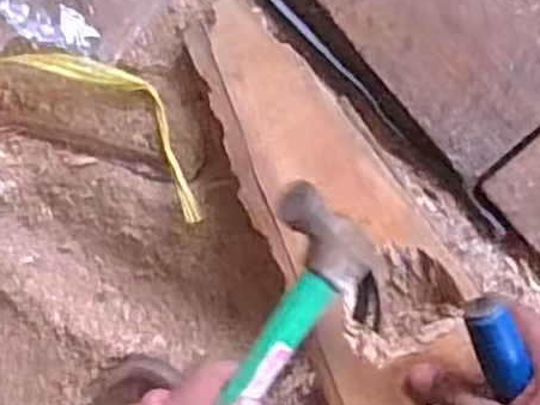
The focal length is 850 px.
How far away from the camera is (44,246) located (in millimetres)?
569

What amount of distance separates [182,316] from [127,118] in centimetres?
14.0

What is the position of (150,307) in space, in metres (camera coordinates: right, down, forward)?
(-0.082, 0.071, 0.576)

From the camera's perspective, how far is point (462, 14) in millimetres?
515

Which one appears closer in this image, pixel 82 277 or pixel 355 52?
pixel 355 52

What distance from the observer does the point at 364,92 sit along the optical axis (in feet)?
1.738

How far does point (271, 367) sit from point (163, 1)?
0.781 ft

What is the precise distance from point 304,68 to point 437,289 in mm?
152

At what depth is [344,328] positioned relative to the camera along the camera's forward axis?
50.2 centimetres

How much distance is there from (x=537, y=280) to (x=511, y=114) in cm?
10.5

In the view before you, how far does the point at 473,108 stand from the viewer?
0.522m

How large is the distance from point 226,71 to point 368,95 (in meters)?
0.090

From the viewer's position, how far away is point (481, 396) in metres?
0.467

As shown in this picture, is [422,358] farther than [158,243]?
No

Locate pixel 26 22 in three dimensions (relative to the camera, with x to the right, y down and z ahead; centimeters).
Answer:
(-14.8, -11.0, 50.5)

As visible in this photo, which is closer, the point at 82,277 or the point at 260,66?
the point at 260,66

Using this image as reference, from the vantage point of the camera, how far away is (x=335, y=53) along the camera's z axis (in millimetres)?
529

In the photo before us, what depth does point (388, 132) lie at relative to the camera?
535mm

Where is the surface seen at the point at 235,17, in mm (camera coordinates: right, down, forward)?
(-22, -114, 517)

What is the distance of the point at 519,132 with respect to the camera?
0.523 m

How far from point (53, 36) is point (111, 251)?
0.149m
